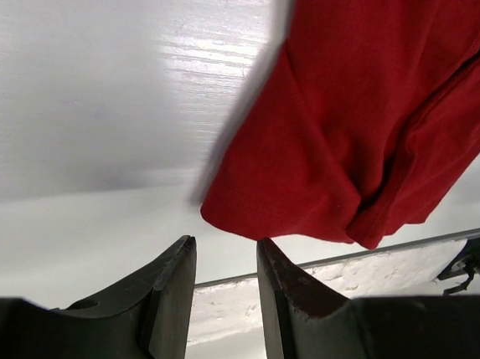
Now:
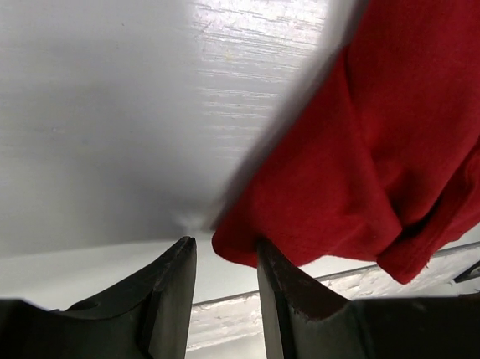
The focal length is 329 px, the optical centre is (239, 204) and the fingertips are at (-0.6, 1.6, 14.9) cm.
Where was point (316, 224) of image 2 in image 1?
[285, 192]
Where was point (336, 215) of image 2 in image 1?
[301, 183]
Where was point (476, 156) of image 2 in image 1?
[411, 131]
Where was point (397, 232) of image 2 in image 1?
[357, 201]
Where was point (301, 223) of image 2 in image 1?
[273, 189]
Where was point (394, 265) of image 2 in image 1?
[359, 233]
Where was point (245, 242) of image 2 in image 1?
[227, 207]
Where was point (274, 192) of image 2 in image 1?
[246, 160]
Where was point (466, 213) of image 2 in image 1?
[414, 184]
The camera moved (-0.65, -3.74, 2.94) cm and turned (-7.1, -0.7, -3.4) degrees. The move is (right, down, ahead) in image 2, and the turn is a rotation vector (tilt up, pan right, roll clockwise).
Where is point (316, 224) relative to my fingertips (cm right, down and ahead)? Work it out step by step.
Same point in image 1: (285, 192)
Lens distortion: small
With the camera's turn undone = (285, 192) rotated by (7.1, 0.7, 3.4) degrees = (292, 154)
Disparity in y = 154 - 224 = -70 px
Pixels from centre = 154 - 204 = -50 px
Depth = (focal length · move down - pixels from centre · move ahead) / disparity = (329 · (-3.74) - (-50) · 2.94) / (-70) = (-1230.46 - (-147)) / (-70) = -1083.46 / (-70) = 15.5 cm
Right of the camera = (x - centre x) · depth / focal length = (316 - 239) · 15.5 / 329 = 3.6 cm
Down from the camera = (y - centre y) · depth / focal length = (224 - 204) · 15.5 / 329 = 0.9 cm
From the fingertips = (right, down, depth) - fingertips = (3.6, 0.9, 15.5) - (-0.6, 1.6, 14.9) = (4.2, -0.7, 0.6) cm
If I closed now, would that point be between the fingertips? maybe
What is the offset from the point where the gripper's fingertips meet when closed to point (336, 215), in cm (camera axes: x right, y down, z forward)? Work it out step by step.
Same point in image 1: (301, 183)
Lens distortion: small
With the camera's turn undone = (301, 183) rotated by (7.1, 0.7, 3.4) degrees = (309, 145)
Disparity in y = 145 - 215 = -70 px
Pixels from centre = 145 - 204 = -59 px
Depth = (focal length · move down - pixels from centre · move ahead) / disparity = (329 · (-3.74) - (-59) · 2.94) / (-70) = (-1230.46 - (-173.46)) / (-70) = -1057 / (-70) = 15.1 cm
Right of the camera = (x - centre x) · depth / focal length = (336 - 239) · 15.1 / 329 = 4.5 cm
Down from the camera = (y - centre y) · depth / focal length = (215 - 204) · 15.1 / 329 = 0.5 cm
From the fingertips = (right, down, depth) - fingertips = (4.5, 0.5, 15.1) - (-0.6, 1.6, 14.9) = (5.1, -1.1, 0.2) cm
If I closed now, would that point be between the fingertips? no
